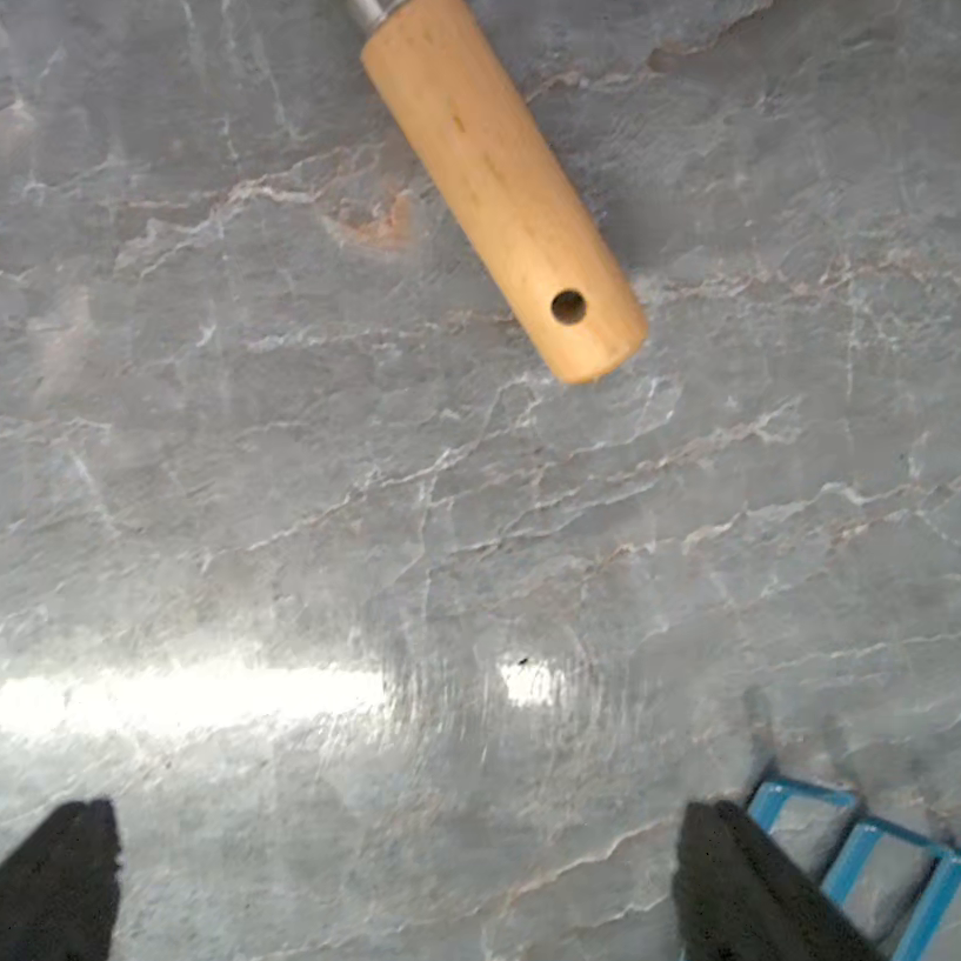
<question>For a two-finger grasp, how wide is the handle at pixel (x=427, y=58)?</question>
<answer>2.2 centimetres.</answer>
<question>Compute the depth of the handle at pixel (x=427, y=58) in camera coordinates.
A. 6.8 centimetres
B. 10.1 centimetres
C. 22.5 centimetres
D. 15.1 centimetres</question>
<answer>D</answer>
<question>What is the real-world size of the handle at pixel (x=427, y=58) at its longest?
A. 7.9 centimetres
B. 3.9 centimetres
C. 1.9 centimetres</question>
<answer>A</answer>
